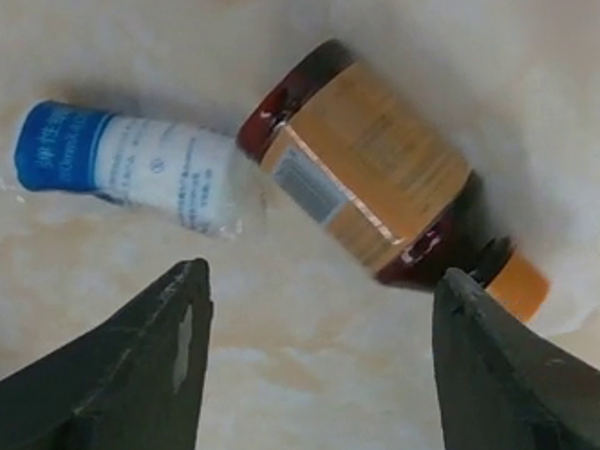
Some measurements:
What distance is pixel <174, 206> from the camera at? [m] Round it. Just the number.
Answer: 0.26
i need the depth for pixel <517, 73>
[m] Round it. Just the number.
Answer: 0.23
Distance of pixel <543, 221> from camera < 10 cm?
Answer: No
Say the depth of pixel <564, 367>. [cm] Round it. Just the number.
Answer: 10
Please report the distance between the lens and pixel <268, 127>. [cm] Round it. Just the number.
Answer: 22
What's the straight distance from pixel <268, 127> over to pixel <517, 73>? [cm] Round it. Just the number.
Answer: 8
